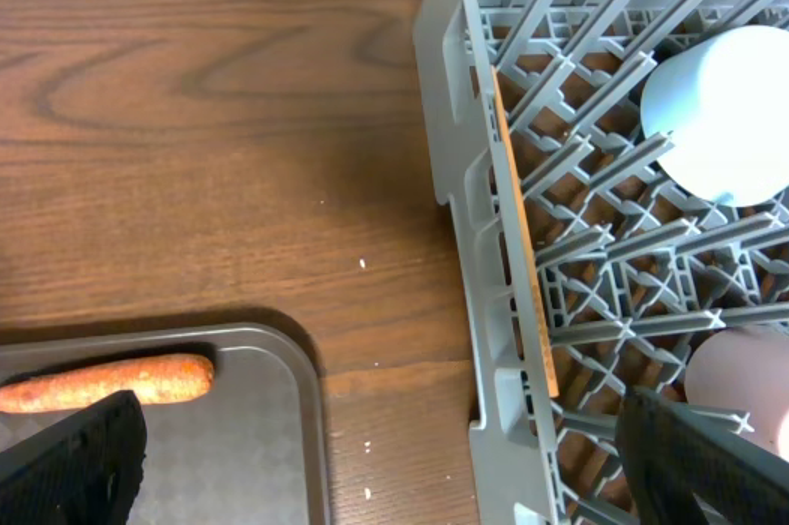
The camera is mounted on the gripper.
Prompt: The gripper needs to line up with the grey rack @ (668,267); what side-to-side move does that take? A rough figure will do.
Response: 21 centimetres right

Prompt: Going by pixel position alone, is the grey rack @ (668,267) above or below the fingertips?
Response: above

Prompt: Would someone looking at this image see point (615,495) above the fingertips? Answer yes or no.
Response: no

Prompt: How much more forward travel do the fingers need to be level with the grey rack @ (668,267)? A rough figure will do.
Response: about 24 centimetres

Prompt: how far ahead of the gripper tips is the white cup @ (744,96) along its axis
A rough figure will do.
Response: about 23 centimetres

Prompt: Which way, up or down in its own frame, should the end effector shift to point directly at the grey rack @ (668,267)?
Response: down

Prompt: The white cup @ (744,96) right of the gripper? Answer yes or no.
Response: yes

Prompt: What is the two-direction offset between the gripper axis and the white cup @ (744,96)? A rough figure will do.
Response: 22 centimetres right / 4 centimetres up

